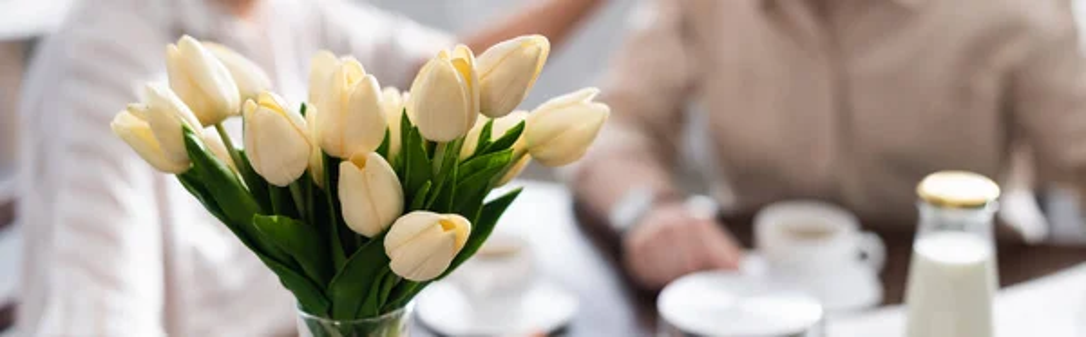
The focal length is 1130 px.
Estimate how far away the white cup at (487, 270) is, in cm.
109.2
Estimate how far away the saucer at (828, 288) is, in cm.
114.6
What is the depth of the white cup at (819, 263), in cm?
117.4
